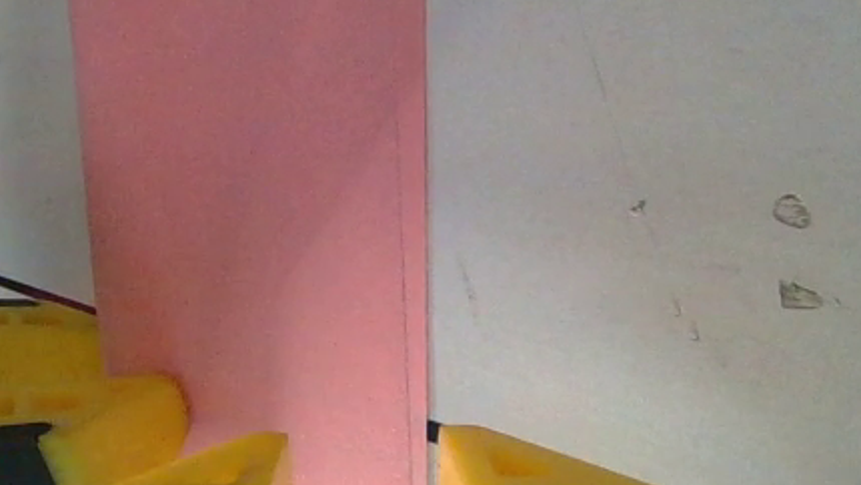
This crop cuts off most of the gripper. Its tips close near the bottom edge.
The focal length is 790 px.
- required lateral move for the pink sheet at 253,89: left
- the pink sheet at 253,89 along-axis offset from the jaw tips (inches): 3.2
